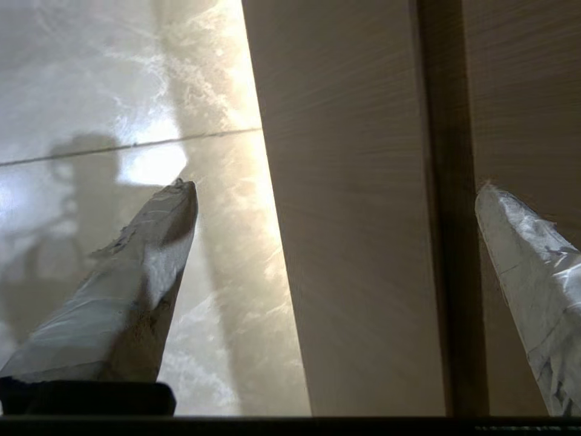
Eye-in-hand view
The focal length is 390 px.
> Which is farther from the spot the photo was taken from, point [129, 110] or point [238, 304]? Return JSON.
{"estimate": "point [238, 304]"}
> Compared with point [259, 354], is point [363, 256] closer to the camera? Return JSON.
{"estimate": true}
> How much is the distance from point [129, 110] to point [120, 33]? (in cm) Return JSON.
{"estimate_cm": 10}
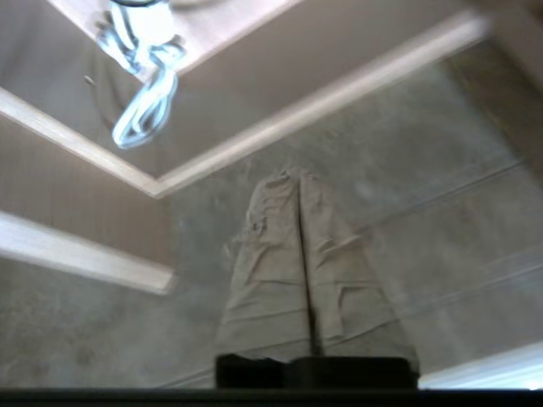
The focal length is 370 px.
> Which is farther from the spot the photo was taken from, point [249, 167] or point [141, 25]? Return JSON.
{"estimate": "point [249, 167]"}
> Compared with point [41, 196], is point [60, 34] closer to the camera? Return JSON.
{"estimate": false}
> How much is the distance from point [141, 25] to point [522, 123]? (in cm) Return JSON.
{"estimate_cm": 35}
